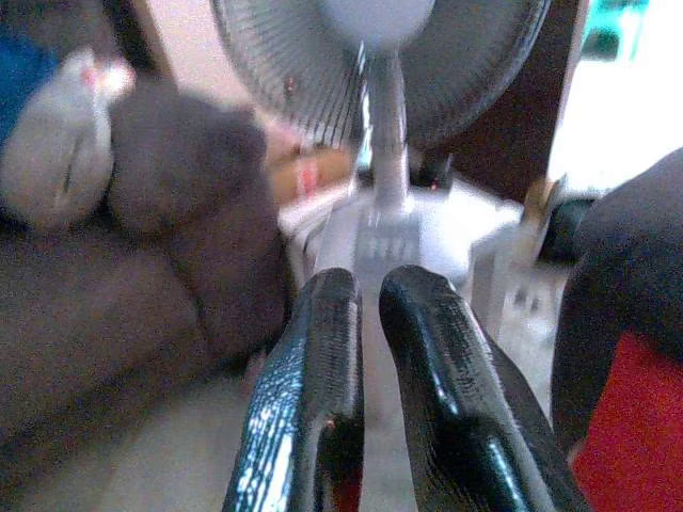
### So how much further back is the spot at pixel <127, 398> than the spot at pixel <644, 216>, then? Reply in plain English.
The spot at pixel <127, 398> sits deeper in the scene than the spot at pixel <644, 216>, by 40.8 cm.

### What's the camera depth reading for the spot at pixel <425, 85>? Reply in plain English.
In this image, the depth of the spot at pixel <425, 85> is roughly 48.4 cm.

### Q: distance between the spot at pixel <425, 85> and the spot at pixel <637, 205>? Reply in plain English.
Taking depth into account, the spot at pixel <425, 85> and the spot at pixel <637, 205> are 24.7 cm apart.

